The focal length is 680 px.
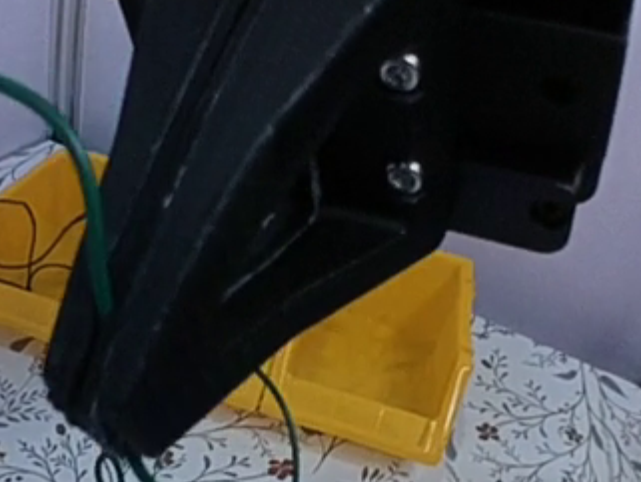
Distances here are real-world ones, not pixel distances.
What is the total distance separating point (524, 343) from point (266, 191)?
549mm

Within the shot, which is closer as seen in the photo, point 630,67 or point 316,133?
point 316,133

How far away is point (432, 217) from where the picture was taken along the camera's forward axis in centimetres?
12.0

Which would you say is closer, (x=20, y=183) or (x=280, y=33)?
(x=280, y=33)

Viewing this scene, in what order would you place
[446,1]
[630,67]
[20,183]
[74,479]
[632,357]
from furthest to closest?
[632,357]
[630,67]
[20,183]
[74,479]
[446,1]

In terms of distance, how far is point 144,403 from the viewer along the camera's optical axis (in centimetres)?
7.6

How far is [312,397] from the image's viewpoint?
41.5 cm

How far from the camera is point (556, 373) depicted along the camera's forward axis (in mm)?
559

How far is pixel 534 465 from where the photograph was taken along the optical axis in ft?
1.503

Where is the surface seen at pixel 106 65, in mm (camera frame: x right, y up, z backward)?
(-246, 207, -750)

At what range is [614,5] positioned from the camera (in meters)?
0.100

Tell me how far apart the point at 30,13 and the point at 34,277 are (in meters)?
0.352

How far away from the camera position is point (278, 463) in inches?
16.36

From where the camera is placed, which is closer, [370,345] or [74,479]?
[74,479]

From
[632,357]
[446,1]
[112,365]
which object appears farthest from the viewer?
[632,357]

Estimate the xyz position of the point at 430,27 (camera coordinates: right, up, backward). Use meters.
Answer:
(0.016, 0.031, -0.094)

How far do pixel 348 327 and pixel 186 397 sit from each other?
47.2 centimetres

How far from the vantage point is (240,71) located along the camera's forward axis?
0.273 ft

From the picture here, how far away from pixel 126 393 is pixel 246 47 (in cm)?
4.5

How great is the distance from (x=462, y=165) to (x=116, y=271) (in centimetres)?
7.1

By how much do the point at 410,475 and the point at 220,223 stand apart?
39.0cm

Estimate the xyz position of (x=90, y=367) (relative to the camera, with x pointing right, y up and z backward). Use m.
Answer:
(-0.027, -0.014, -0.075)

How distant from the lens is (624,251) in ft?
1.951
